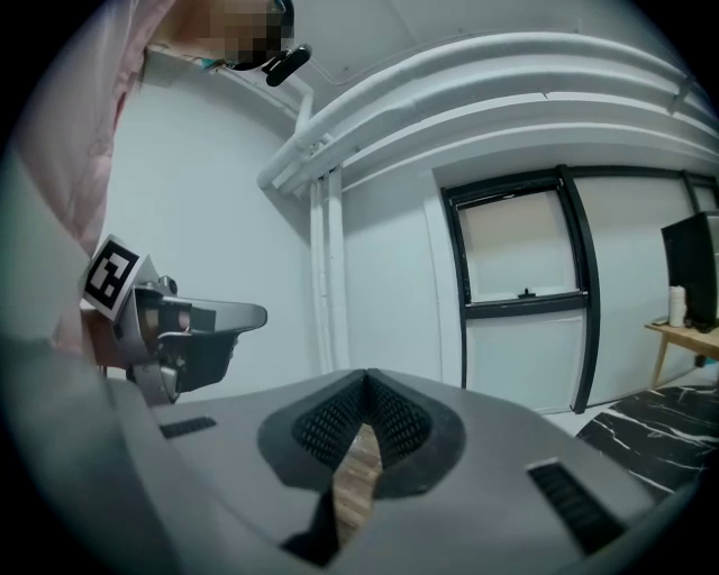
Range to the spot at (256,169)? 42.2 inches
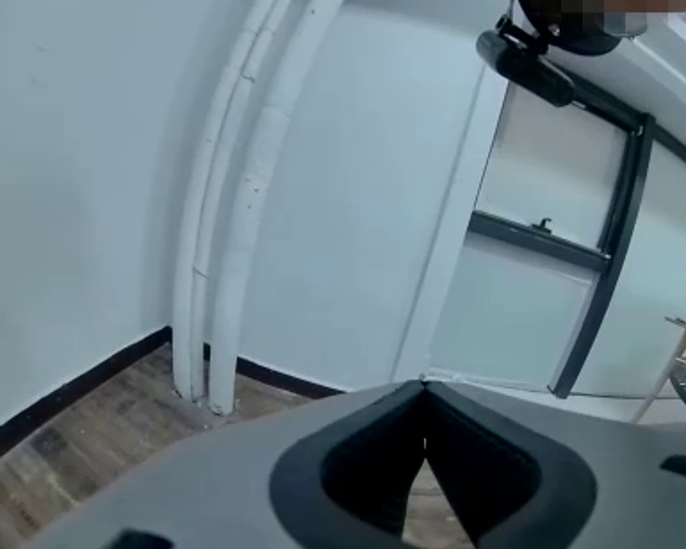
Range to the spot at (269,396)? 42.5 inches
